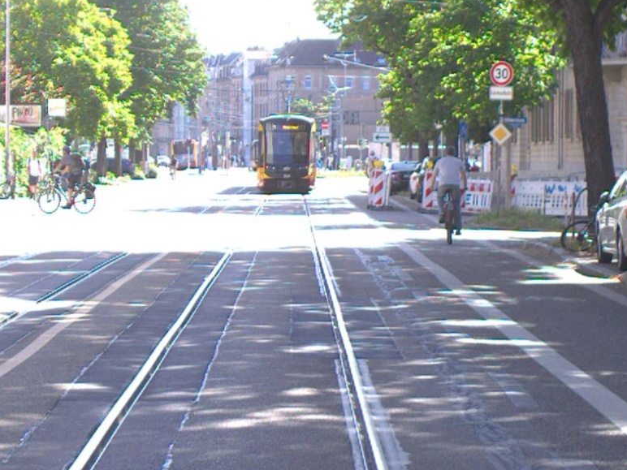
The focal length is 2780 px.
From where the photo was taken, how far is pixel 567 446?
599 inches

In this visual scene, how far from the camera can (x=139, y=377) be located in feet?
63.9

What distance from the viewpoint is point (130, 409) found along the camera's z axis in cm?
1702

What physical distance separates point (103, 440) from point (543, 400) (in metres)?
3.81

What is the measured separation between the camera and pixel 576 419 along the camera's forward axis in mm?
16844

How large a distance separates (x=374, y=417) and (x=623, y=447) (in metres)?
1.94

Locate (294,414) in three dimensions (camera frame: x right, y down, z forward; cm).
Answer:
(-11, 108, 1684)

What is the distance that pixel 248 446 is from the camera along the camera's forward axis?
49.0 feet

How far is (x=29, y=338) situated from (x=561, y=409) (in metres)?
7.25

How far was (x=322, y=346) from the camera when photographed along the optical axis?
22.7m

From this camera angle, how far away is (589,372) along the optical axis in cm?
2042

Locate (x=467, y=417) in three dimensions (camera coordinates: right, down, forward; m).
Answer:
(0.92, 1.09, 16.71)

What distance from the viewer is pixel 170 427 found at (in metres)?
15.9

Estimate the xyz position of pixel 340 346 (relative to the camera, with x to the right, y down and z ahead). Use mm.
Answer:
(221, 899, 22737)

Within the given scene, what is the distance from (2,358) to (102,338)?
215 centimetres

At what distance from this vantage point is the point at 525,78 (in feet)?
223
